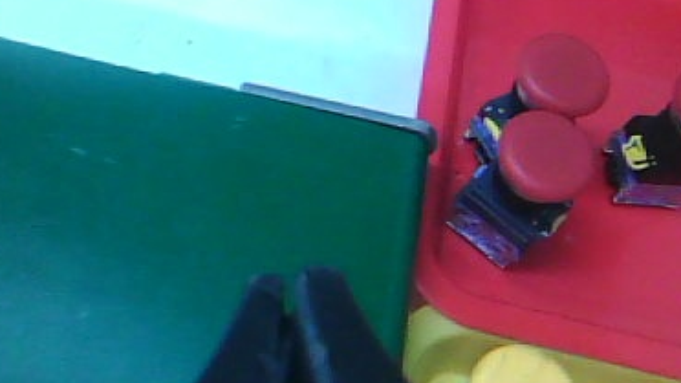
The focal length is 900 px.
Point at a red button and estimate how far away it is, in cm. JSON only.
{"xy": [544, 151], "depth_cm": 34.3}
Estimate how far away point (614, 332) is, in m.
0.361
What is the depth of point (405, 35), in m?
0.458
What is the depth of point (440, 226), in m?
0.390
